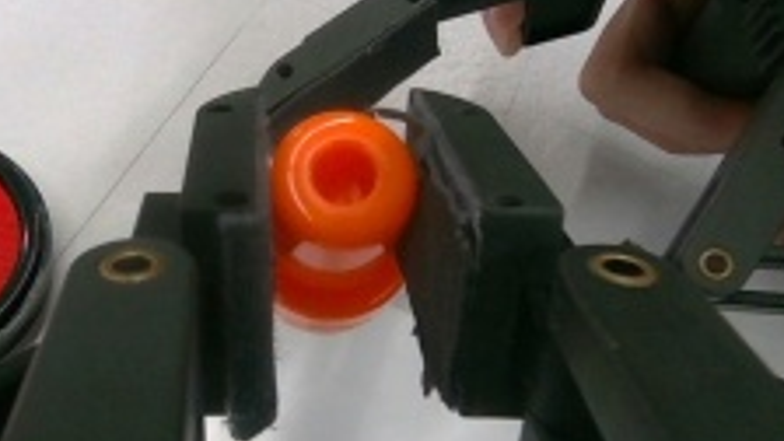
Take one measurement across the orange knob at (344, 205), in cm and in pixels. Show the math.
True size ≈ 3.2 cm
Edge pixels: (344, 113), (344, 327)
Apparent size = 327 - 113 = 214 px
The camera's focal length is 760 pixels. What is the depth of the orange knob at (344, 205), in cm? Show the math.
Distance from the camera = focal length * true size / apparent size = 760 * 3.2 / 214 = 11.4 cm
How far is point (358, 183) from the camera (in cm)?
10.8
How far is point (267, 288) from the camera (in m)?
0.087
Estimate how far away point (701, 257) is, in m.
0.121
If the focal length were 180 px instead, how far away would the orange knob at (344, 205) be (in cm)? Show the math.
Distance from the camera = focal length * true size / apparent size = 180 * 3.2 / 214 = 2.7 cm
